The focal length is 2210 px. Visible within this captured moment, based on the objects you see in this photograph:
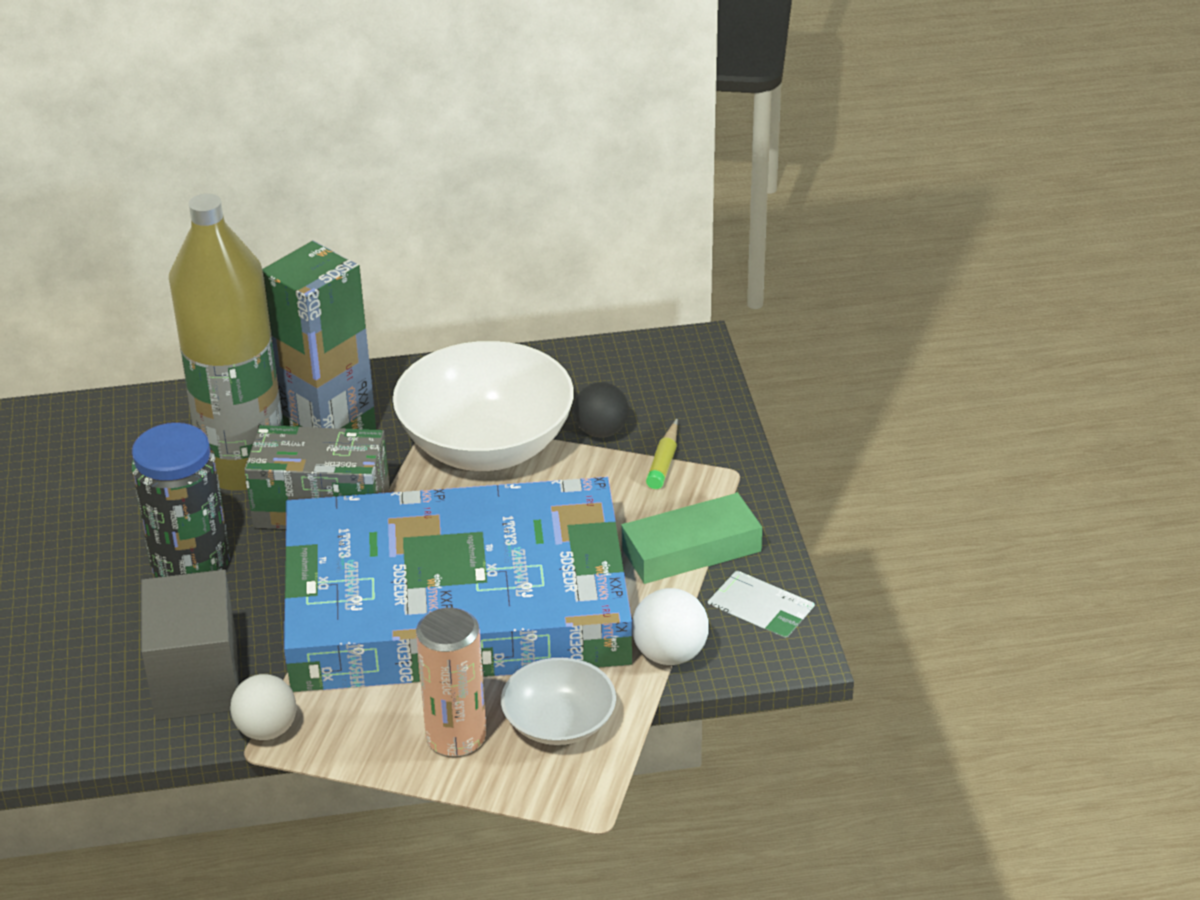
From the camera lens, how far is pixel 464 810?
2980 millimetres

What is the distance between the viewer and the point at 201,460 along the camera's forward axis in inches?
79.35

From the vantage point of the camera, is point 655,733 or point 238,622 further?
point 655,733

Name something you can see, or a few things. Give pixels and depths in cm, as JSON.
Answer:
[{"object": "card", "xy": [761, 604], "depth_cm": 206.1}, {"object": "ball", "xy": [263, 707], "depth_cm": 189.7}]

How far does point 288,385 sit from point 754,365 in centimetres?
164.9

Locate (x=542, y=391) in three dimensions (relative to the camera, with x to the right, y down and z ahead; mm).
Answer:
(-59, -60, 2267)

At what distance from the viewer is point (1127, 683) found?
3149mm

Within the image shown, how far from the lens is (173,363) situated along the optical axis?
2.478 meters

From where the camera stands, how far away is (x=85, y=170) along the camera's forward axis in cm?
230.9

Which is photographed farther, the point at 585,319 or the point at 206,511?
the point at 585,319

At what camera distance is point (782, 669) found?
1995 millimetres

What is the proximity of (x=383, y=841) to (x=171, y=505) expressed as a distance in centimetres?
103.7

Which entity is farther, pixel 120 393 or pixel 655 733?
pixel 655 733

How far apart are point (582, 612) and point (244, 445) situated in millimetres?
415

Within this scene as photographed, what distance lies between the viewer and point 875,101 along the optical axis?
4.434 metres

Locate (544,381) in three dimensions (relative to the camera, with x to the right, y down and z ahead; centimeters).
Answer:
(-5.7, -7.0, 226.6)

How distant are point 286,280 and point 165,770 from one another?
19.45 inches

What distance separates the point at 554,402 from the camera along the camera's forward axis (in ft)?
7.381
